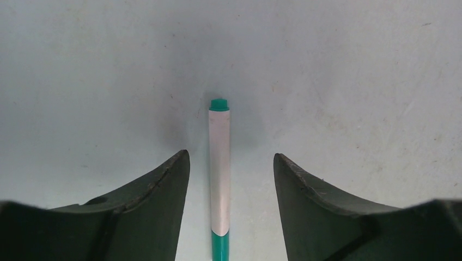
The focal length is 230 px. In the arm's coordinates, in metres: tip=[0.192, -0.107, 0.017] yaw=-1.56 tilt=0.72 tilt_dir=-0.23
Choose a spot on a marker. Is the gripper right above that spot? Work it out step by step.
Marker: at (218, 111)
Where the gripper would land: (227, 155)
Gap right in the image ≈ -0.006 m
Gap up in the image ≈ 0.031 m
Image right, in the arm's axes = (cos(yaw), sin(yaw)) = (cos(-1.56), sin(-1.56)) = (0.011, -1.000)
Image up, in the arm's axes = (-sin(yaw), cos(yaw)) = (1.000, 0.011)
Move = gap right × image right + gap up × image up = -0.006 × (0.011, -1.000) + 0.031 × (1.000, 0.011) = (0.031, 0.006) m
Goal = tip + move = (0.192, -0.107) + (0.031, 0.006) = (0.223, -0.101) m
Length of the move = √(0.031² + 0.006²) = 0.032 m
Lined up (within 0.02 m)? 0.032 ≥ 0.02, so no
